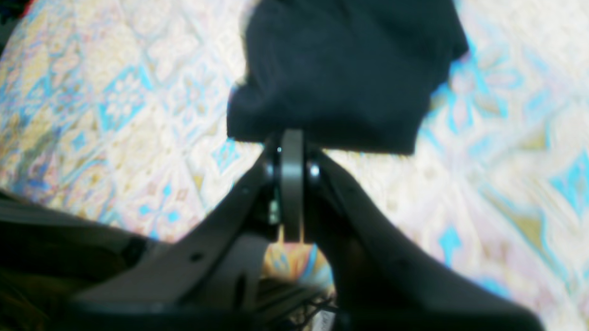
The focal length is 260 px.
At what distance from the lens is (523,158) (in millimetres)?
166

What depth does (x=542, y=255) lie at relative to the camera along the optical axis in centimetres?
15.0

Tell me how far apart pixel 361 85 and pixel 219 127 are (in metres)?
0.145

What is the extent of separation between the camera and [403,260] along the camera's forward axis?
56mm

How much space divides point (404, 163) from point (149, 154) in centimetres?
26.7

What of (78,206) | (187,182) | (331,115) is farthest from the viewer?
(78,206)

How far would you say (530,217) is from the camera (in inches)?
6.18

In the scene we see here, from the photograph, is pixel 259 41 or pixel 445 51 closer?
pixel 445 51

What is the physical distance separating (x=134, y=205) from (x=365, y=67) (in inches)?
10.82

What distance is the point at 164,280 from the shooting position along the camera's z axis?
5.0 cm

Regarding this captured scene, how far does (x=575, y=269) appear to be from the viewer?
0.468 feet

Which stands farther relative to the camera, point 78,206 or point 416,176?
point 78,206

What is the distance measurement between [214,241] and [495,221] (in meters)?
0.178

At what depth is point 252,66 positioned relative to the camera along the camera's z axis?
271 mm

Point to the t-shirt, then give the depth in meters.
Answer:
(343, 65), 0.231 meters

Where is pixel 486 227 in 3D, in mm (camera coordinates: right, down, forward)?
(122, 40, 164)

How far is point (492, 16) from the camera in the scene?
19.6cm

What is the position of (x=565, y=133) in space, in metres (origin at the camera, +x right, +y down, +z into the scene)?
(0.171, -0.020, 0.161)
